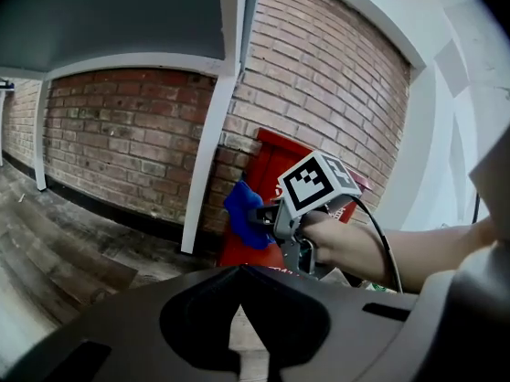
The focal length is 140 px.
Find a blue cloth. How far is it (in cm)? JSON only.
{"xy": [241, 200], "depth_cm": 27.8}
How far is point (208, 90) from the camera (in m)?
0.403
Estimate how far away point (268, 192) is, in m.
0.307
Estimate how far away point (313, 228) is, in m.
0.175
